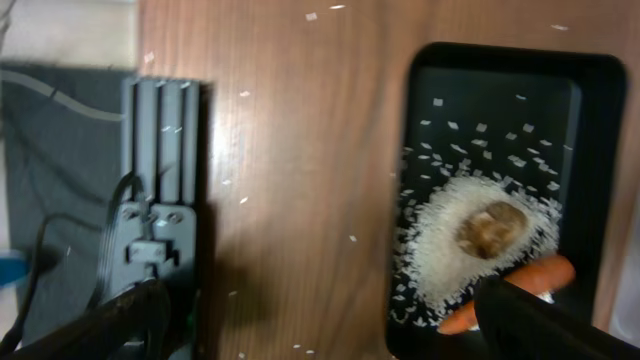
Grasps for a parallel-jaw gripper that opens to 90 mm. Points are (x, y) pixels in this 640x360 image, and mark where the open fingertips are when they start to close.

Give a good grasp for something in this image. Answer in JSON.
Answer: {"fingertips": [[451, 203], [515, 253]]}

